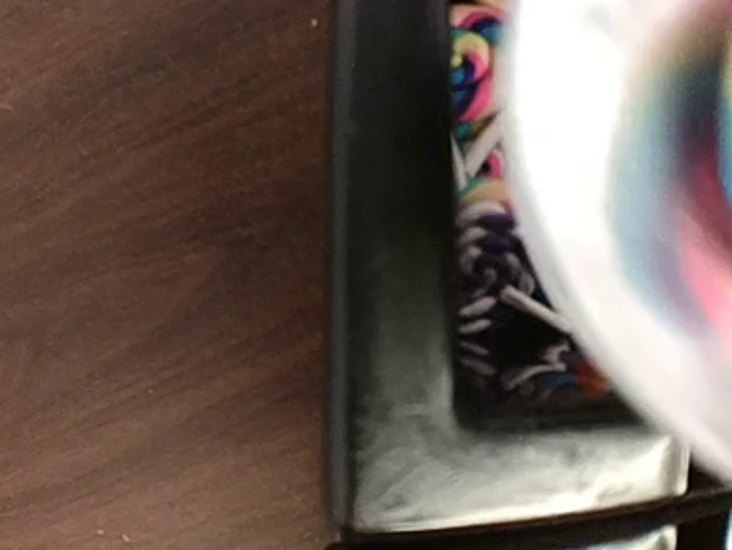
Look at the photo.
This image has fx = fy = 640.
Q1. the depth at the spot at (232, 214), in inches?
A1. about 7.2 inches

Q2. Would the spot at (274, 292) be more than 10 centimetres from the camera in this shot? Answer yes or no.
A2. yes

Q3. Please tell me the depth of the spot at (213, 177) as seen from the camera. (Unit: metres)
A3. about 0.182 metres

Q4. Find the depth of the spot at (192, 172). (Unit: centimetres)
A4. about 18.2 centimetres

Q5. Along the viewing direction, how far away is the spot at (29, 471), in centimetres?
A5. about 19.4 centimetres

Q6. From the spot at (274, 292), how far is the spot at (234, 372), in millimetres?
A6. about 28 millimetres

